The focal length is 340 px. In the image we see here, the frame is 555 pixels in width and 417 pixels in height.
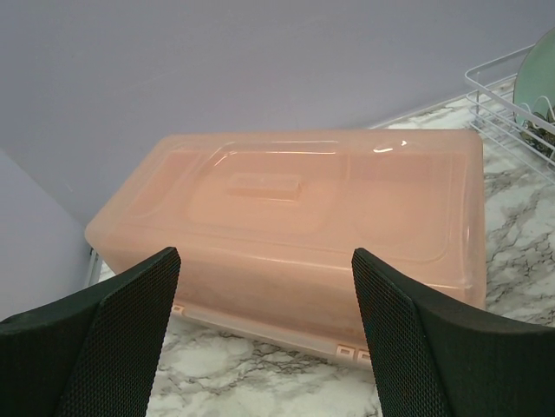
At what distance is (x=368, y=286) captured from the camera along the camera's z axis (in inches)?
4.85

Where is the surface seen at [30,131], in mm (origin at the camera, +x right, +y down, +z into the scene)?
(-441, -143, 594)

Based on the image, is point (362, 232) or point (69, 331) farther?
point (362, 232)

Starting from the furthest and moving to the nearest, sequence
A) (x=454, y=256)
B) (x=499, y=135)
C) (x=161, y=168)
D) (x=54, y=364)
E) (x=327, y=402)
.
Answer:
(x=499, y=135)
(x=161, y=168)
(x=327, y=402)
(x=454, y=256)
(x=54, y=364)

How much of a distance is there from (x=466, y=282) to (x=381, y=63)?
0.531 m

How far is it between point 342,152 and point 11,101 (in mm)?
562

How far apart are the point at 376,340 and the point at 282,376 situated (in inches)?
13.95

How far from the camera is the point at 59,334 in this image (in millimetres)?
69

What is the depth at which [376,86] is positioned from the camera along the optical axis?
670 millimetres

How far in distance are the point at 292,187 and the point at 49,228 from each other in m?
0.551

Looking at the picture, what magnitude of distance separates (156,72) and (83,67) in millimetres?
112

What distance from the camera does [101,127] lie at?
24.25 inches

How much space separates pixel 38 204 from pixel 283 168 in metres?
0.541

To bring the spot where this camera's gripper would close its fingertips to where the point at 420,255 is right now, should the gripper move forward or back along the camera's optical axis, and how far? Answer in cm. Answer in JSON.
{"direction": "forward", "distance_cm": 10.0}

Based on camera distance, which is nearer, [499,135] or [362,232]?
[362,232]

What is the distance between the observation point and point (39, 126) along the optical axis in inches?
23.30

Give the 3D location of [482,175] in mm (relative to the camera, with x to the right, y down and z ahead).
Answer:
(181, -33, 300)

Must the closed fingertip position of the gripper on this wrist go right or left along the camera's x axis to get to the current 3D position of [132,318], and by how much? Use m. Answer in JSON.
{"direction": "left", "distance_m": 0.038}

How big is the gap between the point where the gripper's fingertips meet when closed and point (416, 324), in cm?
8.0

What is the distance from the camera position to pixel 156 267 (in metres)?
0.122

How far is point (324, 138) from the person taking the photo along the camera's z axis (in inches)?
14.80

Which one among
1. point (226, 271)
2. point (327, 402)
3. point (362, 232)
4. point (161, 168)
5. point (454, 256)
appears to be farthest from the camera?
point (161, 168)

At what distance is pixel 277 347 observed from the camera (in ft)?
1.486

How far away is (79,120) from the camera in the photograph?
0.599m

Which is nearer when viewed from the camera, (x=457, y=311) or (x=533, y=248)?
(x=457, y=311)

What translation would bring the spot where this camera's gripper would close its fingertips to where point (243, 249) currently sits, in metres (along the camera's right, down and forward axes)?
(-0.027, 0.015, 0.157)

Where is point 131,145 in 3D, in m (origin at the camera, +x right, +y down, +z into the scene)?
(-0.286, -0.129, 0.652)
